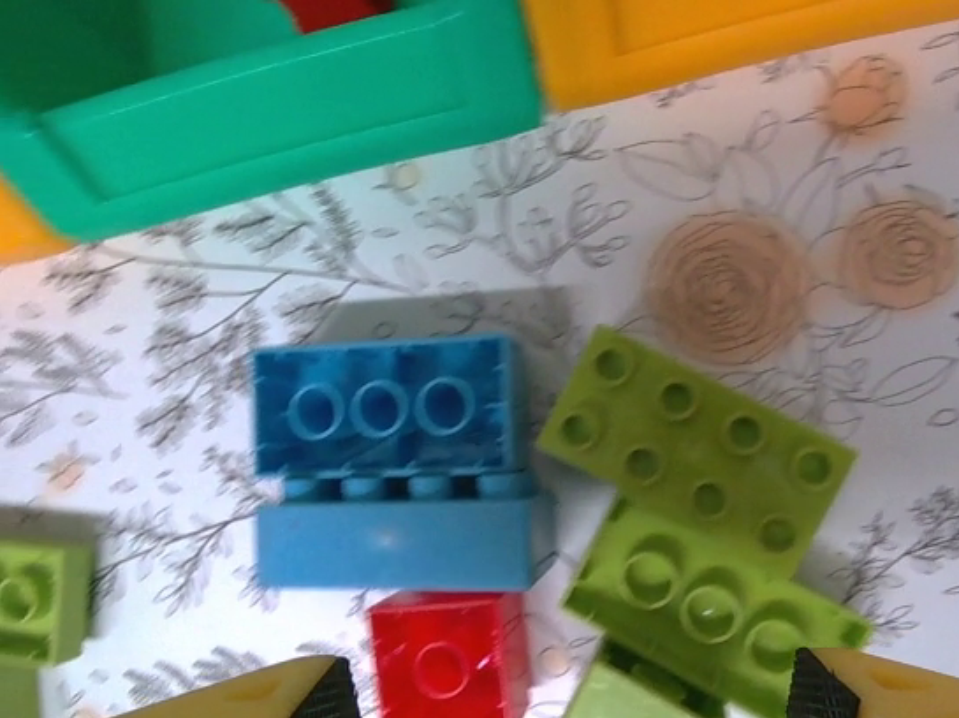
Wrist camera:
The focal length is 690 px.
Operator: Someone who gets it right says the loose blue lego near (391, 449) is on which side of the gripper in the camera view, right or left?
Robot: left
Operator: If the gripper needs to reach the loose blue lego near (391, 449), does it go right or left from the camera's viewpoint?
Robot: left
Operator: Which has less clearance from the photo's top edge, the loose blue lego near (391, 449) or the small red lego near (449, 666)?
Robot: the loose blue lego
